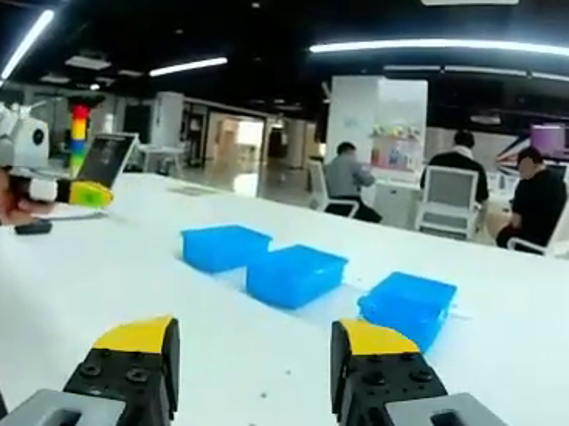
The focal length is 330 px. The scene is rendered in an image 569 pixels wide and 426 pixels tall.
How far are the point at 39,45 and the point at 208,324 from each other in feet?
19.427

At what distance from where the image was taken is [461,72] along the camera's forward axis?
13.930 feet

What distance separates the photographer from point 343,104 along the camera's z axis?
14.777 feet

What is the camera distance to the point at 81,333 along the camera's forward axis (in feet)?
1.096

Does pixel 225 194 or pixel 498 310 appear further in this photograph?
pixel 225 194

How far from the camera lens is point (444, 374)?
1.129 feet

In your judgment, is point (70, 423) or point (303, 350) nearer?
point (70, 423)

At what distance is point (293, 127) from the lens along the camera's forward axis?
4.609 meters

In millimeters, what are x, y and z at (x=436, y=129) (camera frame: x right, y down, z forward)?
(2452, -1254, 4715)

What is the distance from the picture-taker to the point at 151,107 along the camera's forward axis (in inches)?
184.59

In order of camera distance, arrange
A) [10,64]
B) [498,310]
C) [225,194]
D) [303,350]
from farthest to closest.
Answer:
[10,64], [225,194], [498,310], [303,350]

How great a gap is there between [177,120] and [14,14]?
3084 mm

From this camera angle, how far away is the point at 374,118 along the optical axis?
4.347 m

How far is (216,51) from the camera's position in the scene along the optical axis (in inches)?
173.08

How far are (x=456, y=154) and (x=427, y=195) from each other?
44.1cm

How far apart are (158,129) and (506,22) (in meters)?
4.952

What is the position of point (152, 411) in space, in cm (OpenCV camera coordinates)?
(-3.0, 5.0, 6.5)

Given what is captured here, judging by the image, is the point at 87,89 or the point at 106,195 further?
the point at 87,89

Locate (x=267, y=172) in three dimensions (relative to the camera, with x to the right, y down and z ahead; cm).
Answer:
(-23.7, -56.3, 456.4)

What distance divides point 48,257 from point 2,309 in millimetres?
218

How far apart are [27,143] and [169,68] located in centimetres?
490.2

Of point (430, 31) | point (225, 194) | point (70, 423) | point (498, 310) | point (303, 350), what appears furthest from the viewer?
point (430, 31)

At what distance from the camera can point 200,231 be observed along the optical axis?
0.703m
